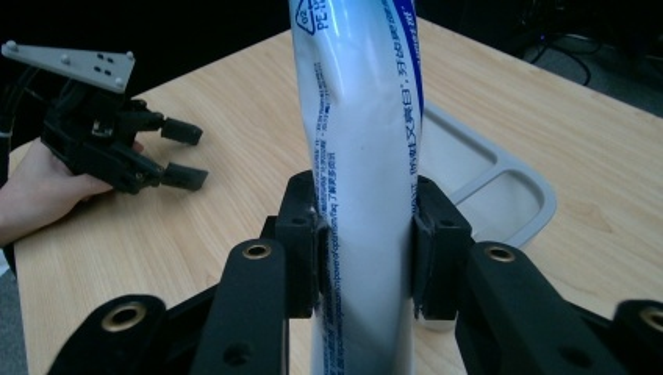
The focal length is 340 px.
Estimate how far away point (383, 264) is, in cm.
8.1
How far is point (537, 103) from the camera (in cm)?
38.6
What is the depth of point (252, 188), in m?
0.343
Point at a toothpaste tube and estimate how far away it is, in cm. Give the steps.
Location: (355, 42)
Endpoints: (316, 188), (416, 182)
Apparent size = sqrt((416 - 316)^2 + (188 - 182)^2) = 100 px
True size ≈ 2.4 cm
Depth = focal length * true size / apparent size = 340 * 2.4 / 100 = 8.2 cm
